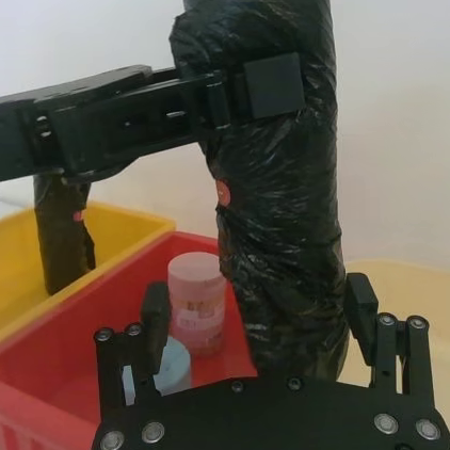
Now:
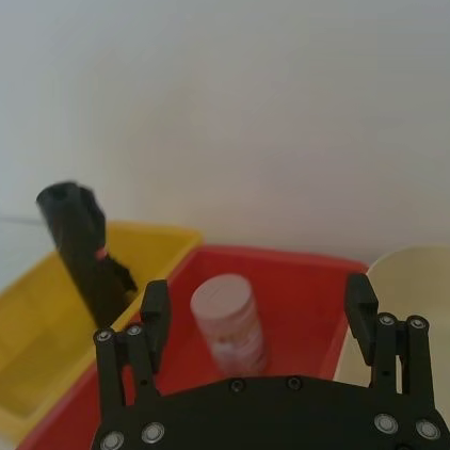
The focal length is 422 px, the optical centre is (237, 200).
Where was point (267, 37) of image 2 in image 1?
hidden
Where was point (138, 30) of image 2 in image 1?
[162, 29]
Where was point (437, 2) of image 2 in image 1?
[421, 65]
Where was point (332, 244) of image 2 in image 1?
hidden
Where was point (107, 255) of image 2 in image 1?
[82, 220]
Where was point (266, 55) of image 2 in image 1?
hidden
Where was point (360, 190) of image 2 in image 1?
hidden
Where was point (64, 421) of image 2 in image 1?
[25, 349]
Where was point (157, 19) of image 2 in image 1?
hidden
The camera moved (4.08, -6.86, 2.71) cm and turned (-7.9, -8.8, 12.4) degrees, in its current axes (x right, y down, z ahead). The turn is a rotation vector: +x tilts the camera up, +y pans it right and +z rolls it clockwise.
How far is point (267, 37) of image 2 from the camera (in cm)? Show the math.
Same point in image 1: hidden, so can't triangulate
Depth by eye ≈ 38.1 cm
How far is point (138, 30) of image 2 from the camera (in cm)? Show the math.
Same point in image 1: (162, 29)
Lens distortion: small
With the camera's turn undone = (162, 29) rotated by (7.9, 8.8, -12.4) degrees = (182, -23)
Parallax in y = -23 - 30 = -53 px
Pixels from centre = -23 - 200 = -223 px
Depth = (focal length * move down - pixels from centre * move ahead) / parallax = (422 * (-6.86) - (-223) * 2.71) / (-53) = (-2894.92 - (-604.33)) / (-53) = -2290.59 / (-53) = 43.2 cm
